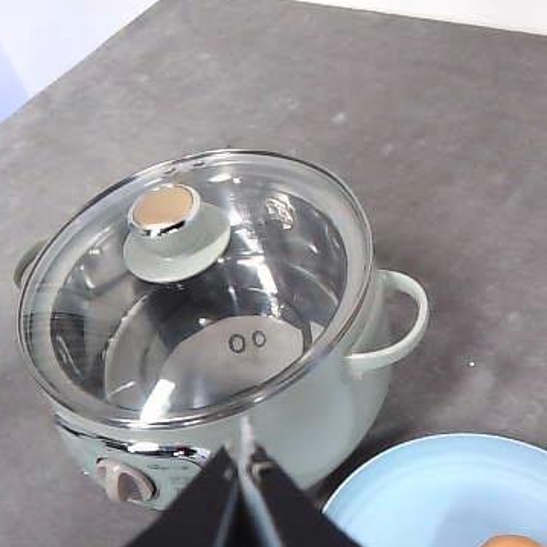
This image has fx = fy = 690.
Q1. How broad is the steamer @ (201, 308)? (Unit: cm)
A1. 23.4 cm

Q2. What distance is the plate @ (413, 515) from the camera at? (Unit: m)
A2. 0.446 m

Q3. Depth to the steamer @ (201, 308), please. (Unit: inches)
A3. 21.9 in

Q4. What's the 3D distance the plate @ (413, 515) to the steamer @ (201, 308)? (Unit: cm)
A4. 22.7 cm

